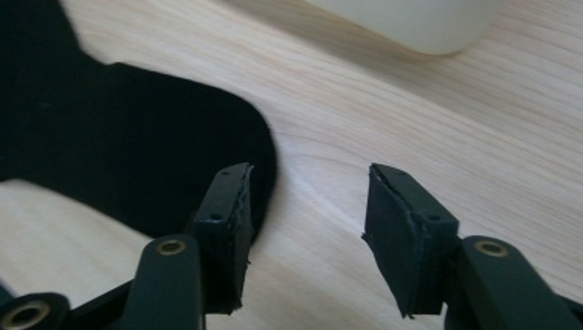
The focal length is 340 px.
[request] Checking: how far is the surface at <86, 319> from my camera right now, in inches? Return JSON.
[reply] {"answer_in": 2.3}
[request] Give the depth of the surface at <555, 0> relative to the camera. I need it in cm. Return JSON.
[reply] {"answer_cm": 18.3}
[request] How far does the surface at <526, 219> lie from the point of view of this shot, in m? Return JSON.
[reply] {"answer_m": 0.151}
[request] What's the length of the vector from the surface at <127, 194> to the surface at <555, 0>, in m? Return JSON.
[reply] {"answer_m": 0.249}
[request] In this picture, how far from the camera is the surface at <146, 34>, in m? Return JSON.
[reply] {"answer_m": 0.209}
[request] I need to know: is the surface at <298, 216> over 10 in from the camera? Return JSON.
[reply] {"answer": false}
